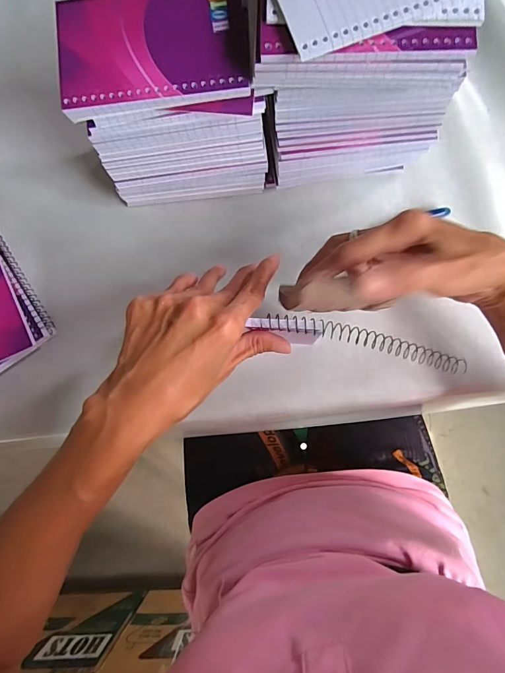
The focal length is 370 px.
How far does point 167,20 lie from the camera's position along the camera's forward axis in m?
0.275

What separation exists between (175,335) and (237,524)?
0.276 meters

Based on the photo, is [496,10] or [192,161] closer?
[192,161]

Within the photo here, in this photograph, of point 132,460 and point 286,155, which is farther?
point 286,155

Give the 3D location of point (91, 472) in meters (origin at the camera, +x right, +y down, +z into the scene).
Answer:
(-0.097, 0.083, 0.225)

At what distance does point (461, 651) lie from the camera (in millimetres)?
173

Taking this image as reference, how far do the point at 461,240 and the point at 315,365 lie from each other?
153 millimetres

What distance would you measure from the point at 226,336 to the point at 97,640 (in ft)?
3.068

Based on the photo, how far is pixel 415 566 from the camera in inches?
12.52

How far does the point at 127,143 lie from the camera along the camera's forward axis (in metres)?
0.302

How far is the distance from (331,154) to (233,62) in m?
0.105

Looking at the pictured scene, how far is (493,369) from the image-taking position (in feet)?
1.071

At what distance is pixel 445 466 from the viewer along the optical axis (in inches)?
43.96

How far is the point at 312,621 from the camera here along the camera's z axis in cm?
22.3

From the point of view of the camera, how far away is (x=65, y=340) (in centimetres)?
36.9

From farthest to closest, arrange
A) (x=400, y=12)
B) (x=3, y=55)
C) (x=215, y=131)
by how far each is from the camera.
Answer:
(x=3, y=55)
(x=215, y=131)
(x=400, y=12)

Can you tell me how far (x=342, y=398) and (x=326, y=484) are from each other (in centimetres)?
12.2

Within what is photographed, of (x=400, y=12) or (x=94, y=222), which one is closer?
(x=400, y=12)

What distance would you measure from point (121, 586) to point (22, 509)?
3.621 feet

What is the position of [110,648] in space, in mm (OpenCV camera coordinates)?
(-297, 656, 759)

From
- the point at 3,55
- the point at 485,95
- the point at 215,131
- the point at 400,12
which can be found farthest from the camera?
the point at 3,55

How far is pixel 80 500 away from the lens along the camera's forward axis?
22.5cm

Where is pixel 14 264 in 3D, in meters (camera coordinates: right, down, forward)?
(-0.229, -0.068, 0.375)
